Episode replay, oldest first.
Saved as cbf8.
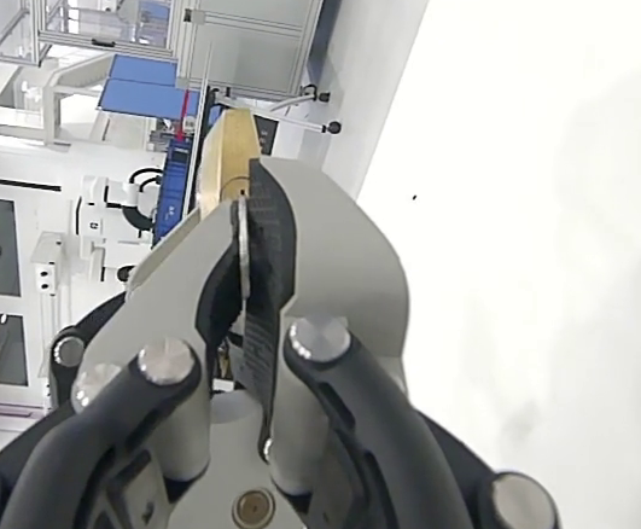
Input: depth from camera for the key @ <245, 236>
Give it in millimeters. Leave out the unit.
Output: 143
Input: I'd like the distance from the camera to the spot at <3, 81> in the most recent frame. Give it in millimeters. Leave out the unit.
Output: 6057
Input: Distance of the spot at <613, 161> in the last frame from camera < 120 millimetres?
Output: nope
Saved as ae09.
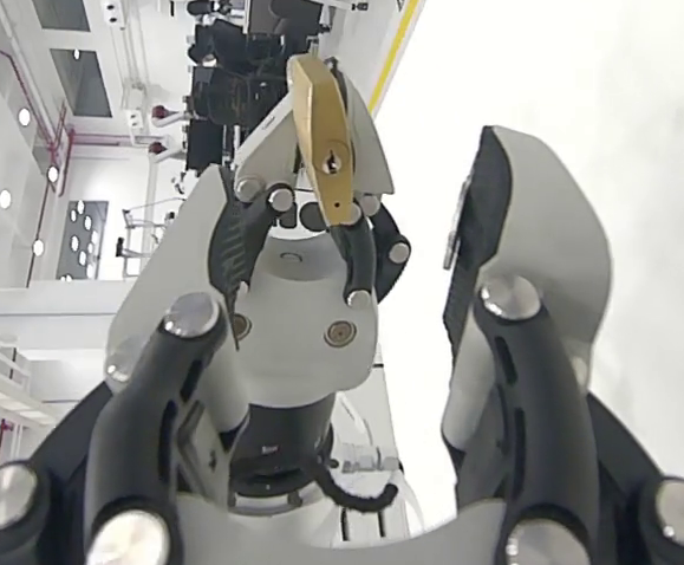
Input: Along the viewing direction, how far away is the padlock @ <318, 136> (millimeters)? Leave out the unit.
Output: 165
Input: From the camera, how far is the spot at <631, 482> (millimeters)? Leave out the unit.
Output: 94
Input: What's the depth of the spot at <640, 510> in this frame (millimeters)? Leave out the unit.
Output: 89
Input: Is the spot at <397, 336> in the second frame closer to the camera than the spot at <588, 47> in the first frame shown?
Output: nope
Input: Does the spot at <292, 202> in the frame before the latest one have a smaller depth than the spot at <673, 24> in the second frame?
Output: yep
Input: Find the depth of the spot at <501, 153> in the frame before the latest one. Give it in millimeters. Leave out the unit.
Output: 382
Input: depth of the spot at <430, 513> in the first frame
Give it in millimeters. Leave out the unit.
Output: 87
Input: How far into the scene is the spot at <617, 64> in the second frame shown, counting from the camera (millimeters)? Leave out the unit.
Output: 283
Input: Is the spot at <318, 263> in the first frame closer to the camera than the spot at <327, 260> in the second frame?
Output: yep
